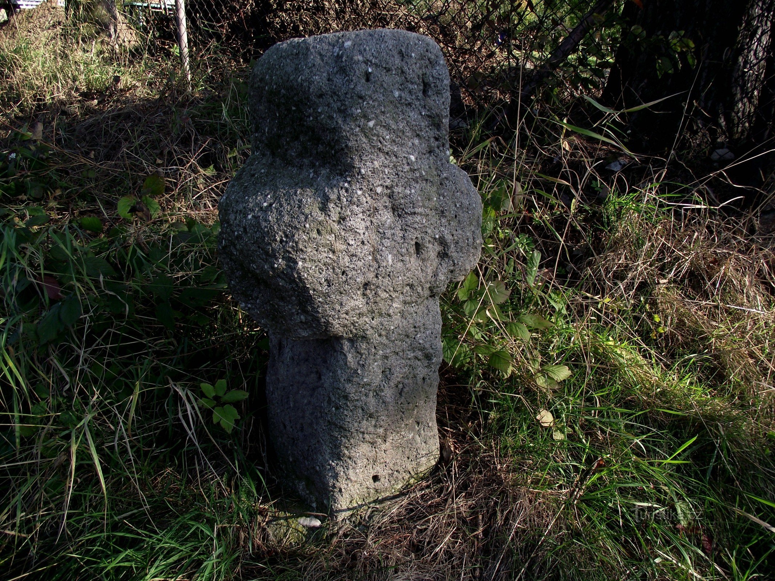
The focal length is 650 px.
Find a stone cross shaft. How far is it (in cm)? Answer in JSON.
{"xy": [350, 255], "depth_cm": 110.4}
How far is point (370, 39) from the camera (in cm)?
104.7
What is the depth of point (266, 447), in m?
1.439
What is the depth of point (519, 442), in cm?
144.5
